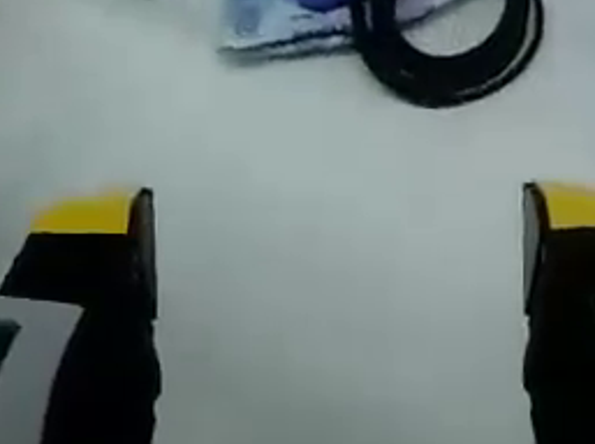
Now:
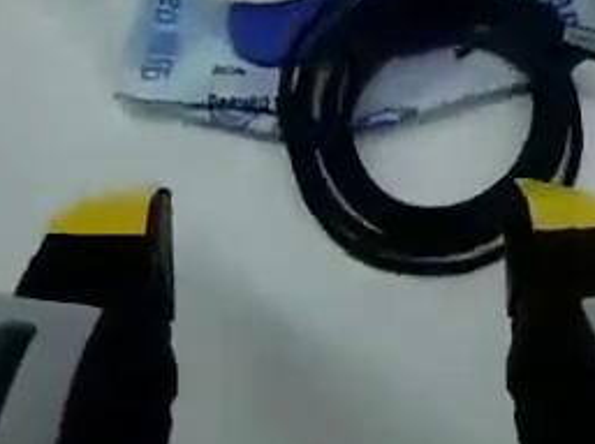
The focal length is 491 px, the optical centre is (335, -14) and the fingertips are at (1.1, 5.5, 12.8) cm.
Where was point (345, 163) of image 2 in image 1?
[398, 48]
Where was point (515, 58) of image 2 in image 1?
out of view
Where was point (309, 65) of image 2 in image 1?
out of view
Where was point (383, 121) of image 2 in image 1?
[415, 18]
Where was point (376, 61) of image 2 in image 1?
out of view
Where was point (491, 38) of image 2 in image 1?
out of view
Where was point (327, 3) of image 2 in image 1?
out of view
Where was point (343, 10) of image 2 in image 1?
out of view
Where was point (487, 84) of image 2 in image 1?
out of view
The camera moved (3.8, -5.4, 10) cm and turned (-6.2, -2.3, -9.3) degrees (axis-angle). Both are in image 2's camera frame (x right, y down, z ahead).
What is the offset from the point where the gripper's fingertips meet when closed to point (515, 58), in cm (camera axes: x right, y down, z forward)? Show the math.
Match in image 1: out of view, so can't triangulate
Depth by eye ≈ 17.2 cm
Right of the camera ≈ 6.7 cm
Down from the camera ≈ 2.7 cm
Offset = (right, down, depth) − fingertips = (6.7, 2.7, 17.2) − (1.1, 5.5, 12.8) = (5.6, -2.8, 4.4) cm
Would the fingertips close on that exact spot? no
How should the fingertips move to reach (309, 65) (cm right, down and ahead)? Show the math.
Match in image 1: out of view, so can't triangulate
Depth by eye ≈ 18.7 cm
Right of the camera = (x − centre x) × depth ÷ focal length = (309 − 335) × 18.7 ÷ 491 = -1.0 cm
Down from the camera = (y − centre y) × depth ÷ focal length = (65 − (-14)) × 18.7 ÷ 491 = 3.0 cm
Offset = (right, down, depth) − fingertips = (-1.0, 3.0, 18.7) − (1.1, 5.5, 12.8) = (-2.1, -2.5, 5.9) cm
Would the fingertips close on that exact spot? no
